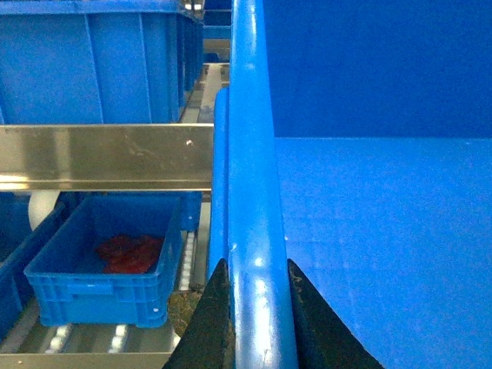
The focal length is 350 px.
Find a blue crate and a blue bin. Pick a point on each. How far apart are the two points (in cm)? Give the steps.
Blue crate: pixel (73, 291), depth ~ 80.8 cm
Blue bin: pixel (94, 62), depth ~ 43.5 cm
Gap in the image plane ~ 43.3 cm
Depth gap = 80.8 - 43.5 = 37.3 cm
Straight-line distance = sqrt(gap in the image plane**2 + depth gap**2) = sqrt(43.3**2 + 37.3**2) = 57.2 cm
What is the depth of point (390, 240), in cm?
26.3
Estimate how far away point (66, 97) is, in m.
0.456
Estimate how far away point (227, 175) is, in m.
0.114
